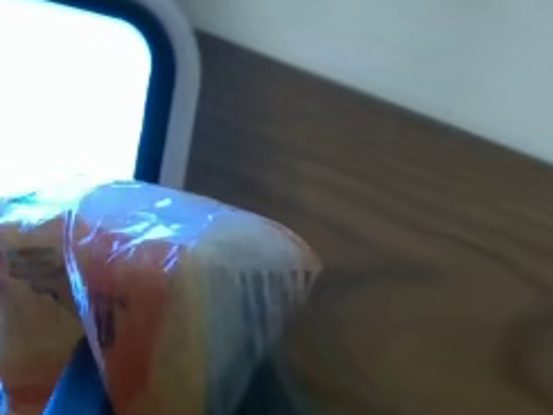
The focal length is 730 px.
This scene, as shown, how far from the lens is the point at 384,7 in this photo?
0.807 feet

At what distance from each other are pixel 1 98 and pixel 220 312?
9.1cm

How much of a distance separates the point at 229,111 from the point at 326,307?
0.261ft

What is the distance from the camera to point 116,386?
76 millimetres

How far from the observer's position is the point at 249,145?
27.5 cm

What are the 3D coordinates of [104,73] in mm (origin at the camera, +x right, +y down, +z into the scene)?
(-37, -29, 155)

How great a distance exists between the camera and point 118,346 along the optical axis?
75 millimetres

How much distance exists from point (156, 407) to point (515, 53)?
0.228m

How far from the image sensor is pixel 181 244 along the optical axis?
7.5 cm

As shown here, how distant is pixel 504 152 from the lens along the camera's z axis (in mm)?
348

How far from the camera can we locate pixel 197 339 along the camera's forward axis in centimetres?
7.2

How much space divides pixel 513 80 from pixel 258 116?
94mm

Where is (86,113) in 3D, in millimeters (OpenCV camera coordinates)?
(-41, -20, 152)

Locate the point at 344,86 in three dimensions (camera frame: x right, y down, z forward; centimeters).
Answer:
(2.7, -5.0, 30.7)

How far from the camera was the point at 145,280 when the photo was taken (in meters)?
0.073

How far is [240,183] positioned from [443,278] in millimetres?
95

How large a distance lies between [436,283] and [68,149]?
193 millimetres

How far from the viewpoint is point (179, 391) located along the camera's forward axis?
0.238 feet
